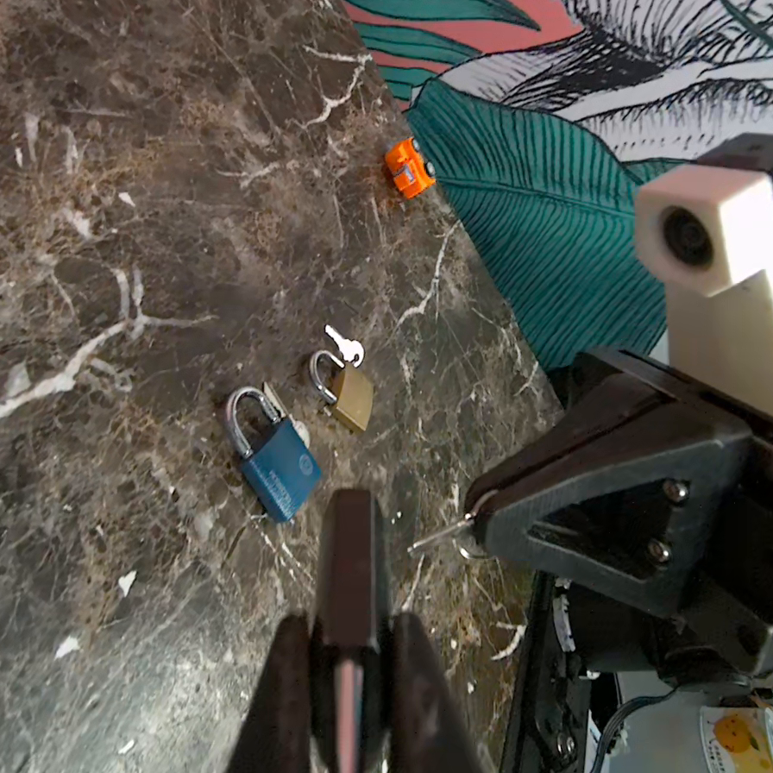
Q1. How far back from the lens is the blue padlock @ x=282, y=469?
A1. 286 millimeters

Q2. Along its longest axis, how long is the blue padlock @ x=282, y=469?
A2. 64 millimeters

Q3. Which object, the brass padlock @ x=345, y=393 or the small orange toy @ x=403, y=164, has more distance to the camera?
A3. the small orange toy

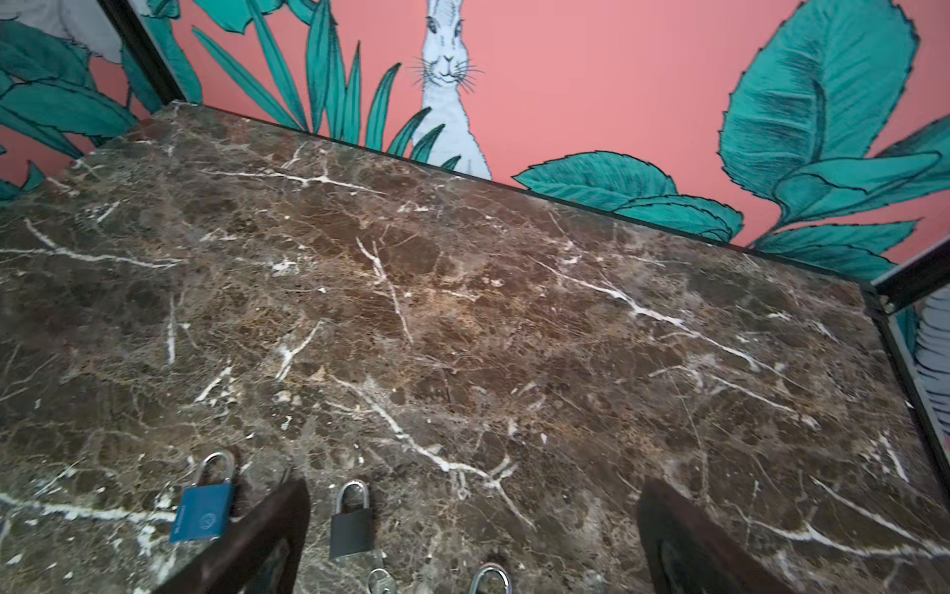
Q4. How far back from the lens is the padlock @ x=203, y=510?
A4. 260 millimeters

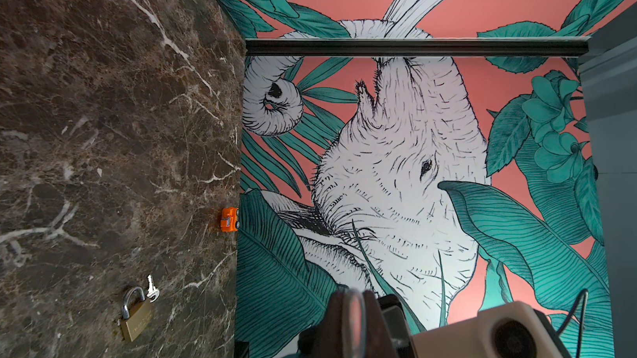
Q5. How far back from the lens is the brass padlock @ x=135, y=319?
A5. 300 millimeters

